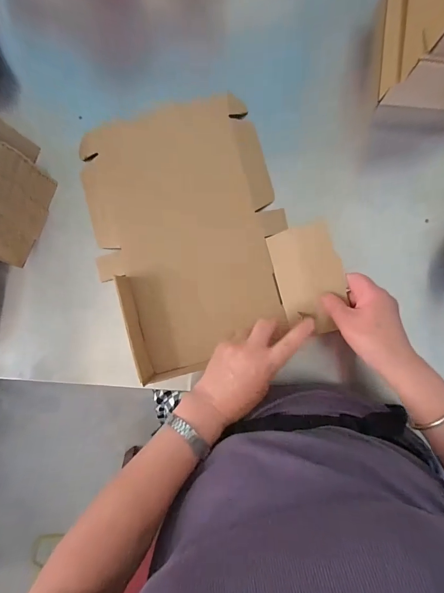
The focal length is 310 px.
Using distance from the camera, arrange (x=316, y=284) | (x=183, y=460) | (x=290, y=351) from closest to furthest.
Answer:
(x=183, y=460) < (x=290, y=351) < (x=316, y=284)

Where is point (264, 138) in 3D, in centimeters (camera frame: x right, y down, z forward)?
(12.5, -46.2, 92.5)

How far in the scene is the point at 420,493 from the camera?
0.263 m

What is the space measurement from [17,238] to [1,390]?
1.092 m

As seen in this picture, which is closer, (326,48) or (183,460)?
(183,460)

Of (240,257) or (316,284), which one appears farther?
(240,257)

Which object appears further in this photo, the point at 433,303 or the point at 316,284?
the point at 433,303

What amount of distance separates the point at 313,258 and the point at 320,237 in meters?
0.028

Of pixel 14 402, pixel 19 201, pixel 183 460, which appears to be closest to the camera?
pixel 183 460

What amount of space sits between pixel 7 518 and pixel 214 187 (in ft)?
5.010

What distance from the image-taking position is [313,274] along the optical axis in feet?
1.306

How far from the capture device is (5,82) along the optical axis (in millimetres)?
571

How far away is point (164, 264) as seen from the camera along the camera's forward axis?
1.621 ft

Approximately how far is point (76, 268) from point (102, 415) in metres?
1.085

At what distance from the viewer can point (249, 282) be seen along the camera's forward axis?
534mm

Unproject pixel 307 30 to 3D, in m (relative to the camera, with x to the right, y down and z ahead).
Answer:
(0.212, -0.656, 0.777)

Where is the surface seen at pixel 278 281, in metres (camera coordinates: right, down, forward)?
(0.076, -0.020, 0.427)

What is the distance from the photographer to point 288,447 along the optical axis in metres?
0.284

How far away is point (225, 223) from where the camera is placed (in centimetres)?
51.7

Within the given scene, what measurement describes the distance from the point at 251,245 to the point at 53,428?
1289 mm

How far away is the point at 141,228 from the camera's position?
47.4 centimetres

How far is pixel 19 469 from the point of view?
1.274 meters

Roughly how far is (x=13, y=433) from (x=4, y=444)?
0.048 metres
